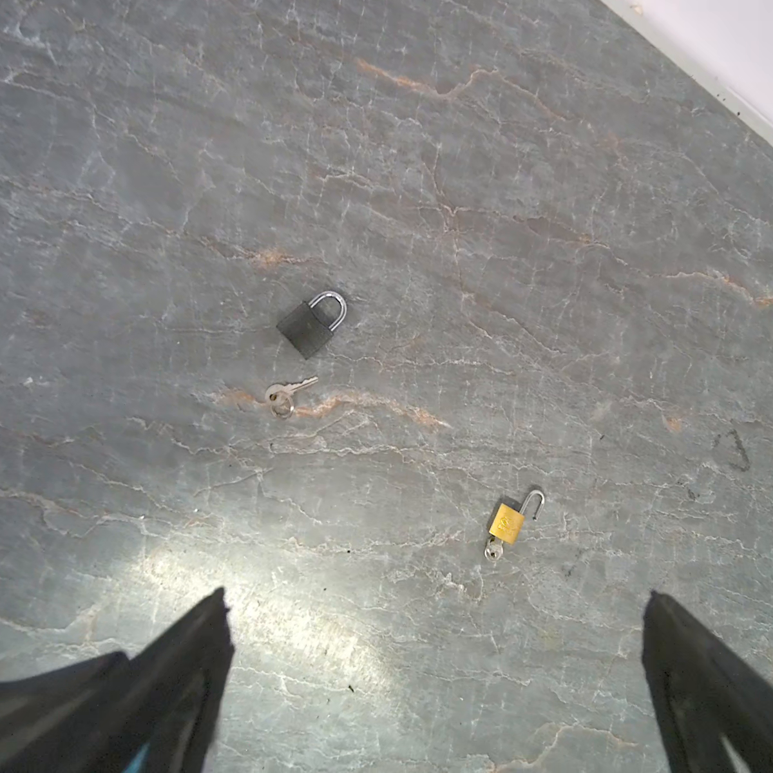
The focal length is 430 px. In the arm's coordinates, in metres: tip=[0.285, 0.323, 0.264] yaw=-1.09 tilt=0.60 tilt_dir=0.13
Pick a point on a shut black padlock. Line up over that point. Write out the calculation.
Shut black padlock: at (308, 328)
Where the gripper would land: (356, 472)
Error right in the picture ~ -0.037 m
Error up in the picture ~ 0.102 m
Picture right, in the arm's axes = (cos(yaw), sin(yaw)) = (cos(-1.09), sin(-1.09)) = (0.462, -0.887)
Picture up, in the arm's axes = (-sin(yaw), cos(yaw)) = (0.887, 0.462)
Move = error right * picture right + error up * picture up = -0.037 * (0.462, -0.887) + 0.102 * (0.887, 0.462) = (0.073, 0.080) m
Target = tip + move = (0.285, 0.323) + (0.073, 0.080) = (0.358, 0.403) m
Distance to move = sqrt(0.073**2 + 0.080**2) = 0.108 m
Already lined up (within 0.02 m)? 0.108 >= 0.02, so no
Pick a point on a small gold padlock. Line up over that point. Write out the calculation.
Small gold padlock: at (510, 523)
Where the gripper would land: (356, 472)
Error right in the picture ~ 0.125 m
Error up in the picture ~ -0.040 m
Picture right, in the arm's axes = (cos(yaw), sin(yaw)) = (cos(-1.09), sin(-1.09)) = (0.462, -0.887)
Picture up, in the arm's axes = (-sin(yaw), cos(yaw)) = (0.887, 0.462)
Move = error right * picture right + error up * picture up = 0.125 * (0.462, -0.887) + (-0.040) * (0.887, 0.462) = (0.022, -0.129) m
Target = tip + move = (0.285, 0.323) + (0.022, -0.129) = (0.307, 0.194) m
Distance to move = sqrt(0.022**2 + (-0.129)**2) = 0.131 m
Already lined up (within 0.02 m)? 0.131 >= 0.02, so no
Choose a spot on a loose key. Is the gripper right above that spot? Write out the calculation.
Loose key: at (286, 393)
Where the gripper would land: (356, 472)
Error right in the picture ~ -0.054 m
Error up in the picture ~ 0.057 m
Picture right, in the arm's axes = (cos(yaw), sin(yaw)) = (cos(-1.09), sin(-1.09)) = (0.462, -0.887)
Picture up, in the arm's axes = (-sin(yaw), cos(yaw)) = (0.887, 0.462)
Move = error right * picture right + error up * picture up = -0.054 * (0.462, -0.887) + 0.057 * (0.887, 0.462) = (0.026, 0.074) m
Target = tip + move = (0.285, 0.323) + (0.026, 0.074) = (0.311, 0.397) m
Distance to move = sqrt(0.026**2 + 0.074**2) = 0.078 m
Lined up (within 0.02 m)? 0.078 >= 0.02, so no
